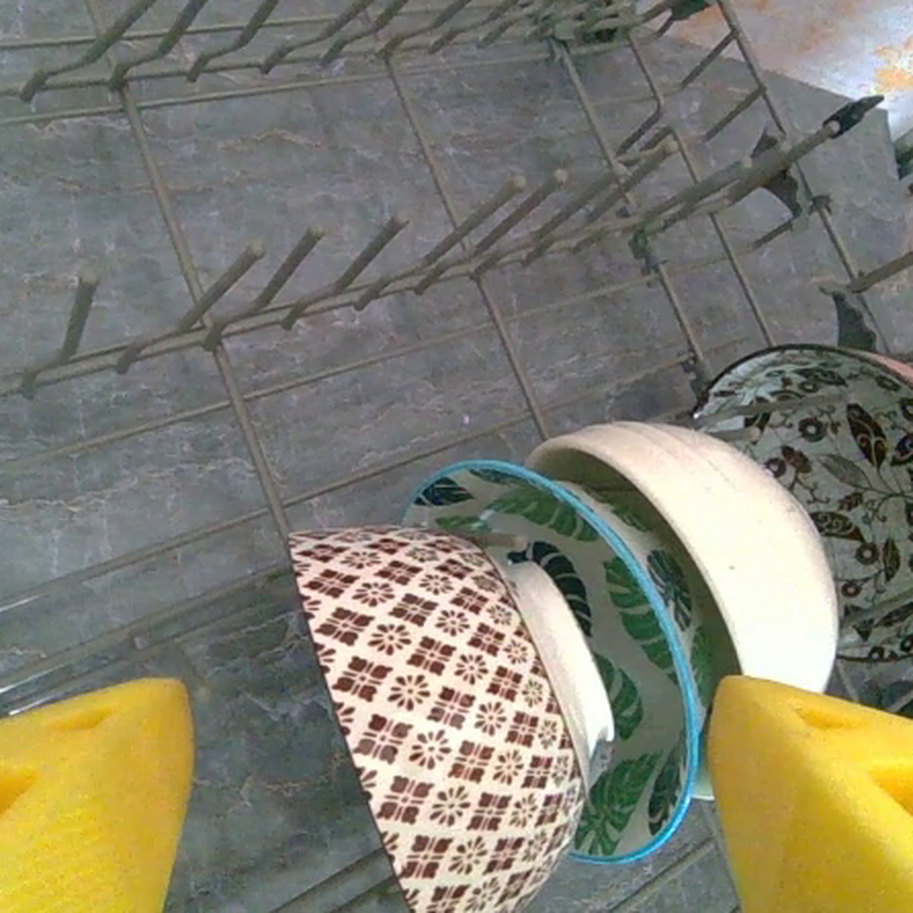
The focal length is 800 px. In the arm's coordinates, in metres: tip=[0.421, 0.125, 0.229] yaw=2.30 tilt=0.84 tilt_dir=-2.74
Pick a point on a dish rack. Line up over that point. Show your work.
Dish rack: pixel (66, 150)
Spot straight below the gripper: (322, 705)
Gap right in the image ≈ -0.089 m
Gap up in the image ≈ 0.204 m
Image right, in the arm's axes = (cos(yaw), sin(yaw)) = (cos(2.30), sin(2.30)) = (-0.666, 0.746)
Image up, in the arm's axes = (-sin(yaw), cos(yaw)) = (-0.746, -0.666)
Move = gap right × image right + gap up × image up = -0.089 × (-0.666, 0.746) + 0.204 × (-0.746, -0.666) = (-0.093, -0.202) m
New position = tip + move = (0.421, 0.125) + (-0.093, -0.202) = (0.328, -0.077) m
Distance to move = √((-0.093)² + (-0.202)²) = 0.222 m
Lined up before moving (within 0.02 m)? 0.222 ≥ 0.02, so no
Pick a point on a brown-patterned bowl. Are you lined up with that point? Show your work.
Brown-patterned bowl: pixel (453, 723)
Spot straight below the gripper: (322, 705)
Gap right in the image ≈ 0.028 m
Gap up in the image ≈ -0.005 m
Image right, in the arm's axes = (cos(yaw), sin(yaw)) = (cos(2.30), sin(2.30)) = (-0.666, 0.746)
Image up, in the arm's axes = (-sin(yaw), cos(yaw)) = (-0.746, -0.666)
Move = gap right × image right + gap up × image up = 0.028 × (-0.666, 0.746) + (-0.005) × (-0.746, -0.666) = (-0.015, 0.024) m
New position = tip + move = (0.421, 0.125) + (-0.015, 0.024) = (0.406, 0.149) m
Distance to move = √((-0.015)² + 0.024²) = 0.028 m
Lined up (within 0.02 m)? 0.028 ≥ 0.02, so no
